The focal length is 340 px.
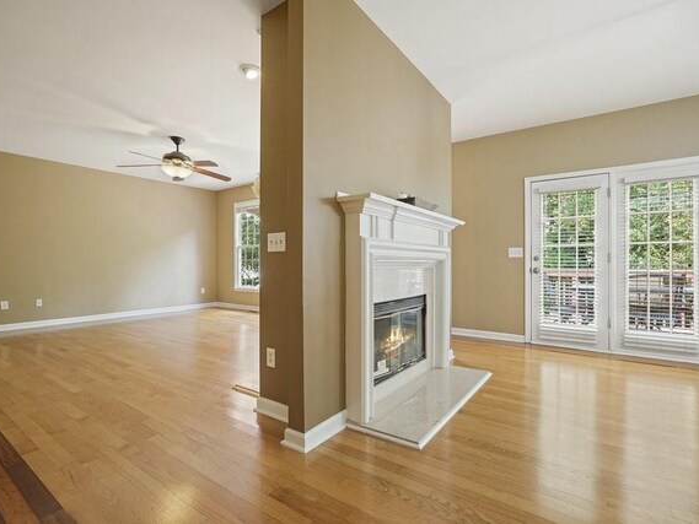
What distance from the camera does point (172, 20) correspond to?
8.27ft

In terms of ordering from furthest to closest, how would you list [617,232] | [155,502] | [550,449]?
1. [617,232]
2. [550,449]
3. [155,502]

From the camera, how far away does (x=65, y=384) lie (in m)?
2.92

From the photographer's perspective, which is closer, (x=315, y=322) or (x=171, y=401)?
(x=315, y=322)

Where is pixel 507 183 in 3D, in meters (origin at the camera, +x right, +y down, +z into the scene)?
(2.09, -1.03, 4.45)

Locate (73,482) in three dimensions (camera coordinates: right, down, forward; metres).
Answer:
(-1.29, 1.03, 1.63)

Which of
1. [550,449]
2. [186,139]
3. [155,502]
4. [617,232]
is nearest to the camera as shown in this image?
[155,502]

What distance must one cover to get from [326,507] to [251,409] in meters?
1.15

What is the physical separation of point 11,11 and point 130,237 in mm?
4810

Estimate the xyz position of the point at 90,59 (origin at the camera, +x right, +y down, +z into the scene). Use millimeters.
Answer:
(-2205, -1728, 2981)

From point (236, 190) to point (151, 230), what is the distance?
188 centimetres

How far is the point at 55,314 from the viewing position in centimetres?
577

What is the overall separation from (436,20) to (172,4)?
1850 mm

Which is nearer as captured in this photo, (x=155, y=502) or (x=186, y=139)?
(x=155, y=502)

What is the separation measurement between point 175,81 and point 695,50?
181 inches

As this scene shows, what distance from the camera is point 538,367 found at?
3287 millimetres

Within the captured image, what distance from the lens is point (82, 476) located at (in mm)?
1680

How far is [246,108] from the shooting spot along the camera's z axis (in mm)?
3938

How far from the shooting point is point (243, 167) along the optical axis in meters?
6.31

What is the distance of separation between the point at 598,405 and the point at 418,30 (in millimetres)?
3084

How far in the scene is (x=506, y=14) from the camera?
242cm

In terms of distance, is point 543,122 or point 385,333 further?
point 543,122

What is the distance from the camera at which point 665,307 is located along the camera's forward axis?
3.55m
